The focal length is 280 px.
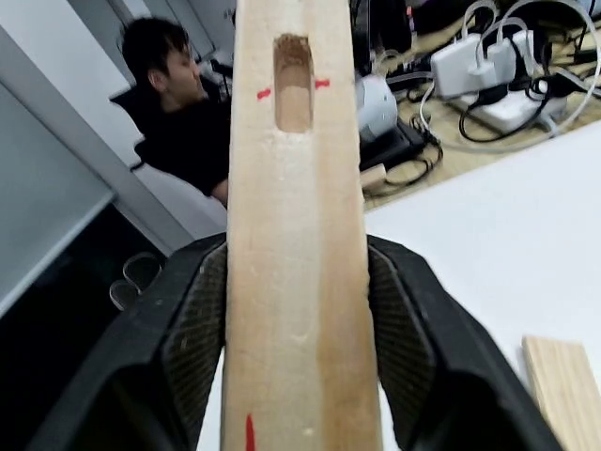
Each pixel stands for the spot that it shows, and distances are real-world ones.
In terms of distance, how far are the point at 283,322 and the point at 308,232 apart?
0.082 ft

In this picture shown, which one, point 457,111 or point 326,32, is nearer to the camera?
point 326,32

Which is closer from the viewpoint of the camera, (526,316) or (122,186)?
(526,316)

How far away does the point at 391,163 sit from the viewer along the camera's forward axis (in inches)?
19.31

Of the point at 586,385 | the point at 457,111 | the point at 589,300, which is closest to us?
the point at 586,385

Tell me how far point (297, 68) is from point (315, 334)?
8.4 cm

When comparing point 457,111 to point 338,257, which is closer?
point 338,257

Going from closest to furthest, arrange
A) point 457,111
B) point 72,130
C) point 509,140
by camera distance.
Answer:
1. point 509,140
2. point 457,111
3. point 72,130

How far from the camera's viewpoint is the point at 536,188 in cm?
32.7

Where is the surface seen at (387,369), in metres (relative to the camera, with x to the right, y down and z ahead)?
(0.022, 0.033, 0.069)

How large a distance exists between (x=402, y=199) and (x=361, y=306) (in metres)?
0.378

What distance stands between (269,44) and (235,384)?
0.101 metres

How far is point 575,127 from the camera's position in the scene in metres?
0.368

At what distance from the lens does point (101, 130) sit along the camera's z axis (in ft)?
3.765

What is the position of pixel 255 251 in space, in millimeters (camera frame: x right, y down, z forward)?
(-12, 5, 78)

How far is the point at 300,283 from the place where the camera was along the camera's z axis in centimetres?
7.6

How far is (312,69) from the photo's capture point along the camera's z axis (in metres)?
0.091

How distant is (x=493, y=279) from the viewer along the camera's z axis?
0.277 meters

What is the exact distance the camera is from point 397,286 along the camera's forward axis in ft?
0.209

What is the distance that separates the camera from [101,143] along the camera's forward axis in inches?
45.35

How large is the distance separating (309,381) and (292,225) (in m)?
0.040

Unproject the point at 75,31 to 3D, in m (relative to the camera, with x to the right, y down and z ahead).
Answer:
(-0.904, -0.815, 1.127)

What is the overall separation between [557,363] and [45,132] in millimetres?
1629
